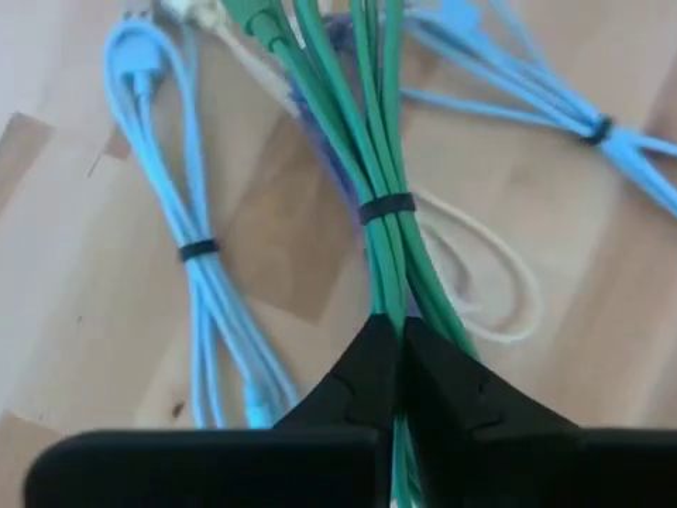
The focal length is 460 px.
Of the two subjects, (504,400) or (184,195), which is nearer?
(504,400)

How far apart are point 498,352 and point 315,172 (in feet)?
0.318

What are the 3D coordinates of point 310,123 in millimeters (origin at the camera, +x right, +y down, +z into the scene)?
(-10, -49, 173)

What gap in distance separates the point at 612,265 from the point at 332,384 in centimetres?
15.0

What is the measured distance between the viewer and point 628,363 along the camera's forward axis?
0.173m

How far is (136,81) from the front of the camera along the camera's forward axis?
6.56 inches

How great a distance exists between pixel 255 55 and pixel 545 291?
5.58 inches

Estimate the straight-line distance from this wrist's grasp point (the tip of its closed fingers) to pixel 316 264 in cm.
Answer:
6.9

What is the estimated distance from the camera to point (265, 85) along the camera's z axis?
174 mm

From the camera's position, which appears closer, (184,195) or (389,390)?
(389,390)

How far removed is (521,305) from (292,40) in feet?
0.404

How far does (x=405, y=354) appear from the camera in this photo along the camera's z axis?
0.088 meters

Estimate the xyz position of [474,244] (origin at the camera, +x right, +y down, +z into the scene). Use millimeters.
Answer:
(52, -3, 173)

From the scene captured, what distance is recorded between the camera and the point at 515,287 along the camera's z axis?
0.173 meters

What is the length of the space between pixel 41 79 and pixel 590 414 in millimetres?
242

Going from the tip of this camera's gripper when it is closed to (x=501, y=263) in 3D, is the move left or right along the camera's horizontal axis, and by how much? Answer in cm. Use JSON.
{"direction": "right", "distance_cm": 4.8}

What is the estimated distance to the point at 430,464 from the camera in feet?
0.249

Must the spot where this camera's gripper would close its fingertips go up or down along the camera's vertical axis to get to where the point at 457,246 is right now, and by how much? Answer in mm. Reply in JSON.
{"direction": "up", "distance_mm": 22}

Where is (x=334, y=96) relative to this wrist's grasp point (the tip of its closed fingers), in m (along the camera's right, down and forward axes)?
(-0.015, -0.059, 0.009)

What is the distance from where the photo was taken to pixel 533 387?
0.172 meters

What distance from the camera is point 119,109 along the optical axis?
0.550ft

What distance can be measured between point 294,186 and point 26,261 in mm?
101

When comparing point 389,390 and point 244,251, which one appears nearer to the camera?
point 389,390

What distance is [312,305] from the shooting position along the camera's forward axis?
0.171 metres

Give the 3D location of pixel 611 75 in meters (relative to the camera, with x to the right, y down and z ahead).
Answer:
(0.108, -0.070, 0.177)
